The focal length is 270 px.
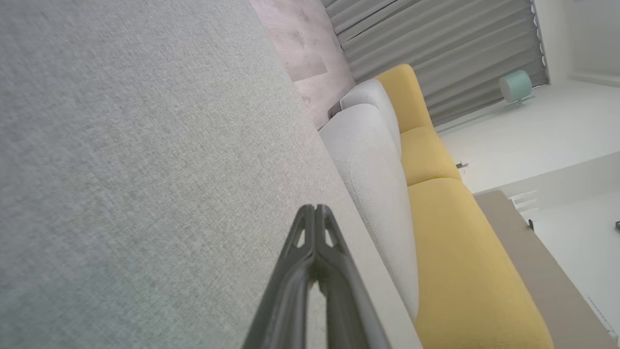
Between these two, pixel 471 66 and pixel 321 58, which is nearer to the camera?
pixel 321 58

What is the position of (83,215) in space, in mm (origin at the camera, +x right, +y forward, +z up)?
(-93, 106, -17)

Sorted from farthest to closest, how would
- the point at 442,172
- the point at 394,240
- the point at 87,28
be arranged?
the point at 442,172, the point at 394,240, the point at 87,28

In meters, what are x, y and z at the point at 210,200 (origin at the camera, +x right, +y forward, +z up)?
(-0.061, 0.163, -0.016)

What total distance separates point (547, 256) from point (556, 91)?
8.222 ft

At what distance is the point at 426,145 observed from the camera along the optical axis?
2155mm

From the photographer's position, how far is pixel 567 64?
2866 millimetres

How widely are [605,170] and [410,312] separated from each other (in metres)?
1.809

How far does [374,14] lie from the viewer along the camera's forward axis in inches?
125.03

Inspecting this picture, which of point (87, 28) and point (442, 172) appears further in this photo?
point (442, 172)

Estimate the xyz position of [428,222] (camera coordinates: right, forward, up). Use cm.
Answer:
(57.4, 126.0, -23.1)

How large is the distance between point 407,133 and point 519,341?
7.279 ft

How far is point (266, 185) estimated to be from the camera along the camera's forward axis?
219 mm

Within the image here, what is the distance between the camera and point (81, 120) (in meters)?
0.118

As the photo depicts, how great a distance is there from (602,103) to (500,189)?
136.0 cm

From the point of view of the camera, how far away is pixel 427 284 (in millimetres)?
926

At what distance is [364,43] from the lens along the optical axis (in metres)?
3.319

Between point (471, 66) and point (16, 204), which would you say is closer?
point (16, 204)

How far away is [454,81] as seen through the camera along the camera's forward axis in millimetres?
3257

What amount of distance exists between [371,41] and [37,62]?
3650 millimetres

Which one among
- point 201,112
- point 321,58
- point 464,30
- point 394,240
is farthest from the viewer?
point 464,30

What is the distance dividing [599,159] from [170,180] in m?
2.327

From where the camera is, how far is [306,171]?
29.5 cm
